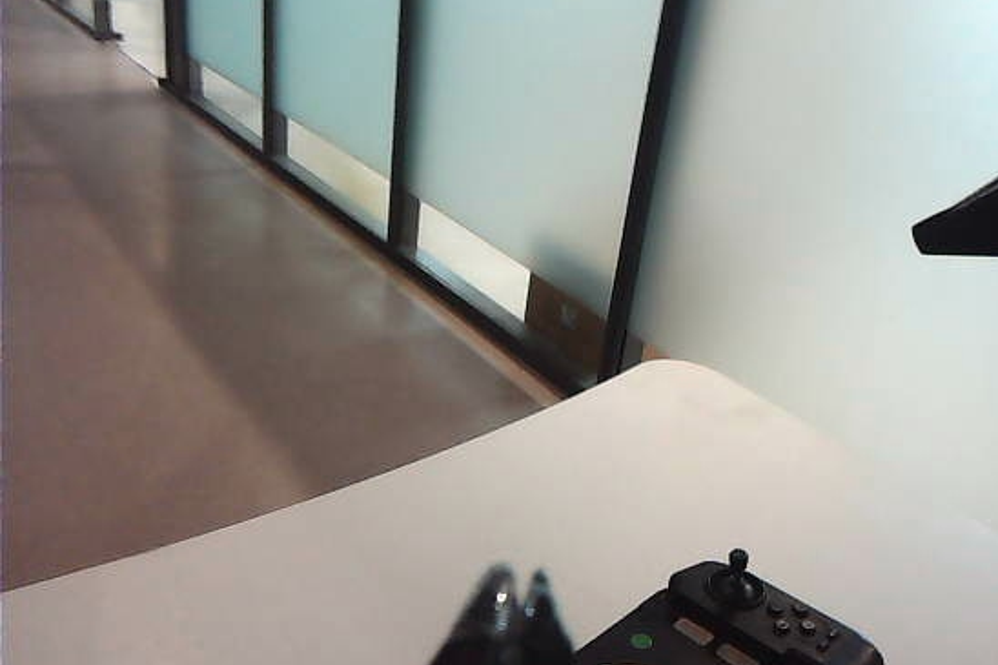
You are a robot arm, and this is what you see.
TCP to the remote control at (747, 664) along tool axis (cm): 18.6
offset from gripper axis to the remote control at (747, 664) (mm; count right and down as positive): [77, 266]
